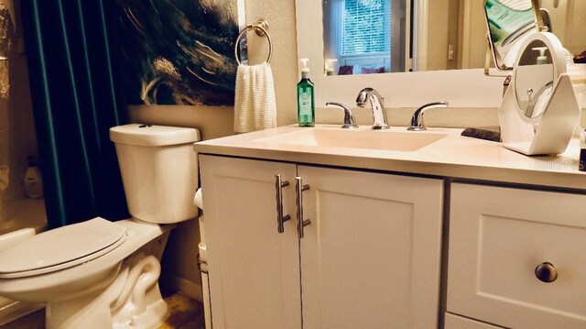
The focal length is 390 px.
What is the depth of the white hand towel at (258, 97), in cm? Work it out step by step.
Opposite edges: (255, 64), (255, 131)
True size ≈ 23.4 cm
Size in pixels = 131 - 64 = 67 px
Distance = focal length * true size / size in pixels = 390 * 23.4 / 67 = 136.2 cm
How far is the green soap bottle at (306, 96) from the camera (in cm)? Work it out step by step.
Opposite edges: (304, 58), (306, 127)
True size ≈ 22.4 cm
Size in pixels = sqrt((306 - 304)^2 + (127 - 58)^2) = 69 px
Distance = focal length * true size / size in pixels = 390 * 22.4 / 69 = 126.6 cm
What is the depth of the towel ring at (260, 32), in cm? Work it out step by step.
Opposite edges: (265, 21), (266, 62)
True size ≈ 15.0 cm
Size in pixels = sqrt((266 - 265)^2 + (62 - 21)^2) = 41 px
Distance = focal length * true size / size in pixels = 390 * 15.0 / 41 = 142.7 cm
